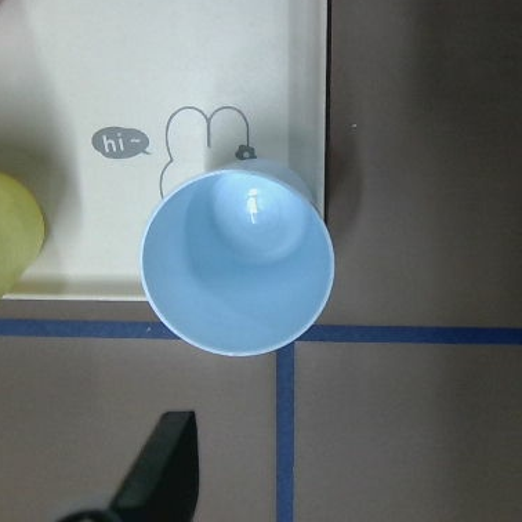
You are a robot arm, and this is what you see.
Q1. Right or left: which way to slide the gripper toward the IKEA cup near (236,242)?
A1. left

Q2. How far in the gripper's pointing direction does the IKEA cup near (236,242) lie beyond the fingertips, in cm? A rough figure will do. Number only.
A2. 18

